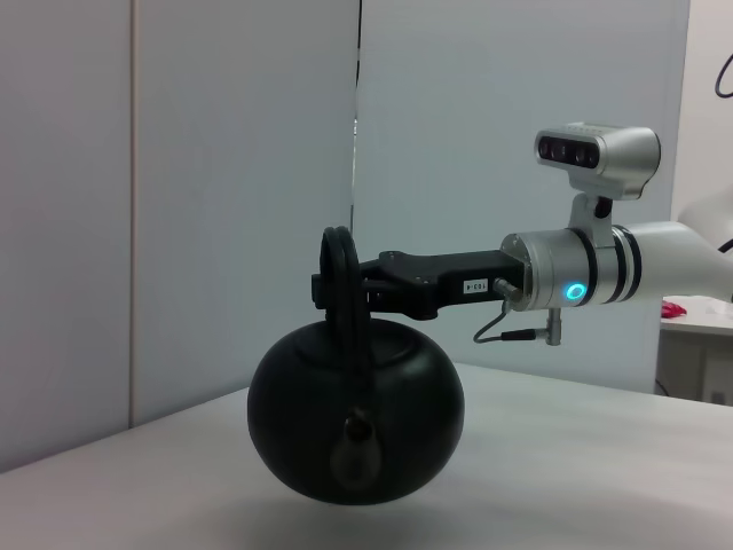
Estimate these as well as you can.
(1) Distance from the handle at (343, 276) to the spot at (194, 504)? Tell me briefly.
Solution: They're about 0.212 m apart.
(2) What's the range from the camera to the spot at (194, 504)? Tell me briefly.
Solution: It's roughly 0.482 m from the lens.
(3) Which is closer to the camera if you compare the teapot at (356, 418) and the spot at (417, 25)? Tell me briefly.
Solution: The teapot at (356, 418), I think.
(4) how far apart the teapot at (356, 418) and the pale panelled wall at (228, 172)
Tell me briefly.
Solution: 0.423 m or so.
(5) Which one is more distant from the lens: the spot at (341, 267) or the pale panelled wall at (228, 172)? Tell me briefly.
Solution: The farther one is the pale panelled wall at (228, 172).
